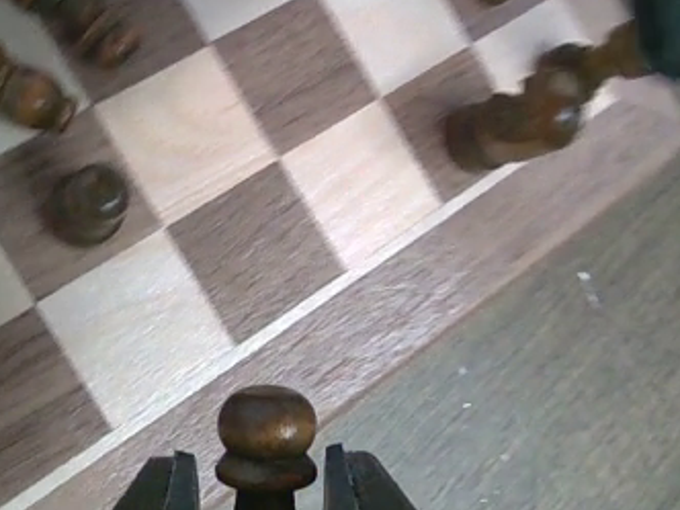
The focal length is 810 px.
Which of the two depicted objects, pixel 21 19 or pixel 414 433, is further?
pixel 414 433

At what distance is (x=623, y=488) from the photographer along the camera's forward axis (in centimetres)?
24.0

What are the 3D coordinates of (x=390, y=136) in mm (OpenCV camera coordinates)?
(12, -28, 192)

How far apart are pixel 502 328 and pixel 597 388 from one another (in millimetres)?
35

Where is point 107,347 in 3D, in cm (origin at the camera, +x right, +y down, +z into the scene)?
(-4.7, 1.9, 16.1)

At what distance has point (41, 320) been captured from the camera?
0.156m

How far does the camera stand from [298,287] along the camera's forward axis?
0.179 metres

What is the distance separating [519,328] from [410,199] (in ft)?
0.200

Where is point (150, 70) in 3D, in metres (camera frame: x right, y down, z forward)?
(-0.041, -0.040, 0.169)

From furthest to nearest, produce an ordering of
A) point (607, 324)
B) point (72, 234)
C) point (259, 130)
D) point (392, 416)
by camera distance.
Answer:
point (607, 324)
point (392, 416)
point (259, 130)
point (72, 234)

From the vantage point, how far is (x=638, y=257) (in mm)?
251

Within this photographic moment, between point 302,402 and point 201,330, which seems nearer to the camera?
point 302,402

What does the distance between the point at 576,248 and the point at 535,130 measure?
0.079m

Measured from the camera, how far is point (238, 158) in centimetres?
17.6

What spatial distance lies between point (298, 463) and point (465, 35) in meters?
0.143

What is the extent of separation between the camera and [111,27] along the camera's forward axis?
153 mm

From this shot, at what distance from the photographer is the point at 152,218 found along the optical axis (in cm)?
16.7

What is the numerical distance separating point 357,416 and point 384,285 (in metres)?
0.040

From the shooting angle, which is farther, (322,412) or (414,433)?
(414,433)

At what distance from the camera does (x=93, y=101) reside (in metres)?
0.163

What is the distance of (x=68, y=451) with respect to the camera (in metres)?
0.156

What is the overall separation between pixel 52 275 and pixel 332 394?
66mm

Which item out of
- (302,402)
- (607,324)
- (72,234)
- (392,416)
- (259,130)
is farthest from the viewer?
(607,324)
